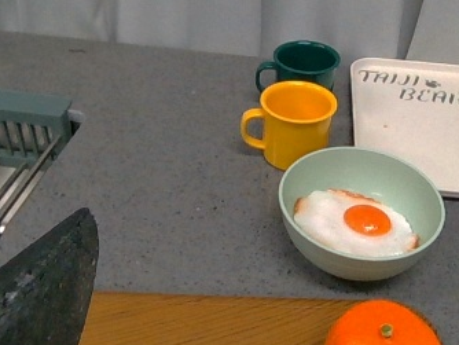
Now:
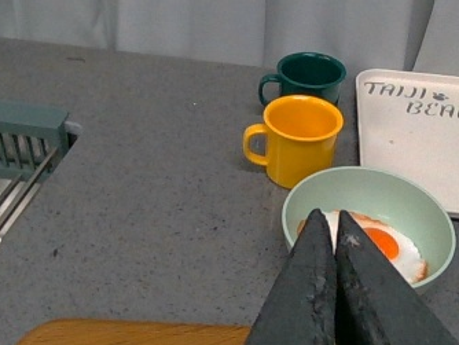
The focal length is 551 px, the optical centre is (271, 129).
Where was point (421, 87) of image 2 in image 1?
[414, 74]
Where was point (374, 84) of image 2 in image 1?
[368, 72]
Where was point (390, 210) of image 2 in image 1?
[383, 189]
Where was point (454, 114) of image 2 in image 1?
[446, 100]
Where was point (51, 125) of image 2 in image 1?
[54, 114]
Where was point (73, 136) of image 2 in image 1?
[76, 124]
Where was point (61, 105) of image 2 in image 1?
[63, 94]
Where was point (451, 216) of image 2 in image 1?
[442, 194]
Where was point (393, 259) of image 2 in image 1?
[386, 233]
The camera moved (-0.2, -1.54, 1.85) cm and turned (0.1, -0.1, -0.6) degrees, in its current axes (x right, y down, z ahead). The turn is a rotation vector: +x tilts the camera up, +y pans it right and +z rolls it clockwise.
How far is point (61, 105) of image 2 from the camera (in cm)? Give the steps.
Match in image 1: (63, 94)
Lens distortion: small
Without the rotation = (63, 94) rotated by (-0.1, 0.1, 0.6) degrees = (64, 93)
Shift in y = 93 − 105 = -12 px
Pixels from centre = 93 − 129 = -36 px
Depth = (focal length × move down − pixels from centre × move ahead) ÷ shift = (551 × (-1.54) − (-36) × 1.85) ÷ (-12) = (-848.54 − (-66.6)) ÷ (-12) = -781.94 ÷ (-12) = 65.2 cm
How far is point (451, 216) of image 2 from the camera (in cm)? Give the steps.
Match in image 1: (442, 194)
Lens distortion: small
Without the rotation = (442, 194) rotated by (-0.1, 0.1, 0.6) degrees = (442, 197)
Shift in y = 197 − 216 = -19 px
Pixels from centre = 197 − 129 = 68 px
Depth = (focal length × move down − pixels from centre × move ahead) ÷ shift = (551 × (-1.54) − 68 × 1.85) ÷ (-19) = (-848.54 − 125.8) ÷ (-19) = -974.34 ÷ (-19) = 51.3 cm
